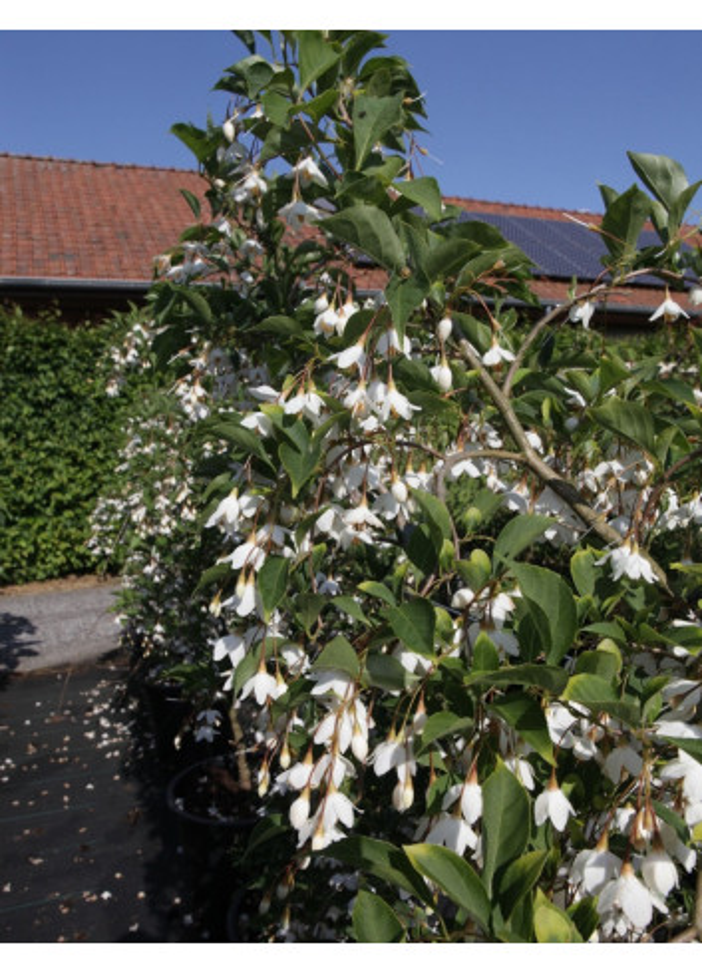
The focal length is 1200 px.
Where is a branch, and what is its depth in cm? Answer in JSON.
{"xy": [545, 468], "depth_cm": 62.6}
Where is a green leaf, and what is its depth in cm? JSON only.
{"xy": [504, 820], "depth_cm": 44.1}
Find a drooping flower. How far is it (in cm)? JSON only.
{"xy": [625, 902], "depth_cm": 45.2}
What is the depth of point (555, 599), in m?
0.473
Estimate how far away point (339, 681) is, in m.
0.502
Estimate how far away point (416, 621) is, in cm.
49.3
